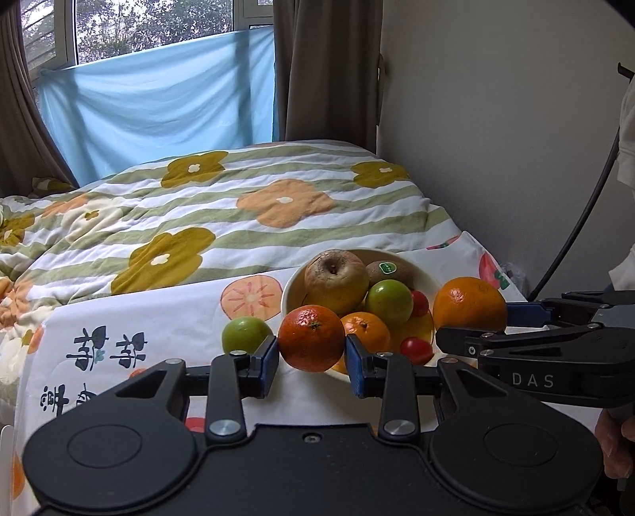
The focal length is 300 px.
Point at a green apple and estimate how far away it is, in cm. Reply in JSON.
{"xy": [389, 298], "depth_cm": 30.5}
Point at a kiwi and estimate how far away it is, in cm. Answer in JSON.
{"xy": [384, 269], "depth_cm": 35.3}
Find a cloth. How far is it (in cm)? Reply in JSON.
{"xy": [327, 42], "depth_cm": 105.7}
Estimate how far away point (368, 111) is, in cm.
132.9
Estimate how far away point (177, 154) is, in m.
1.378
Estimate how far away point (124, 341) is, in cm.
31.2
